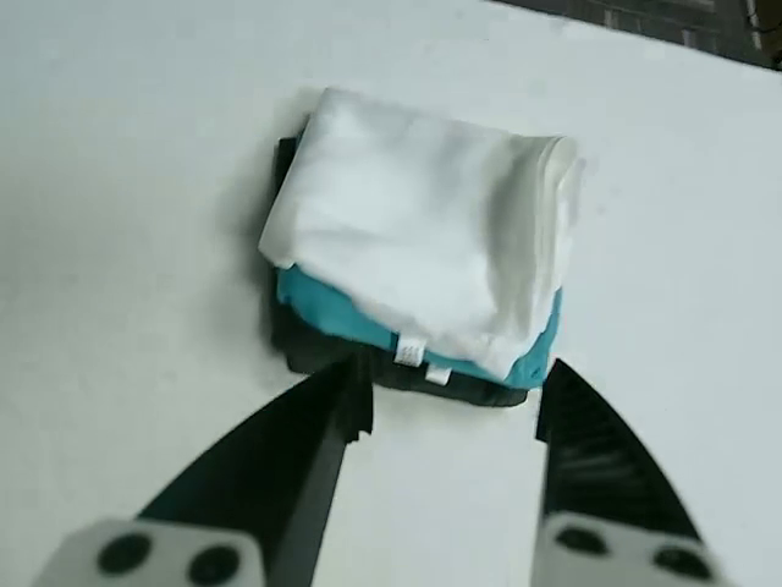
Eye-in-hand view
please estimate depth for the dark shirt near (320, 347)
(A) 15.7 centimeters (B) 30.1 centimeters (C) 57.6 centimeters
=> (B) 30.1 centimeters
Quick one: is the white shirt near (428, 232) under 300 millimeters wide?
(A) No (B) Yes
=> (B) Yes
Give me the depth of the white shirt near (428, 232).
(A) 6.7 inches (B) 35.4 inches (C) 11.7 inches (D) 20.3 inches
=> (C) 11.7 inches
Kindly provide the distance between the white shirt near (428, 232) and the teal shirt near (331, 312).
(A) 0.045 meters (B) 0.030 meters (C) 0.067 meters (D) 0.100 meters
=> (C) 0.067 meters
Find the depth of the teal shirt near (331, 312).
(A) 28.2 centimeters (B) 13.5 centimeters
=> (A) 28.2 centimeters
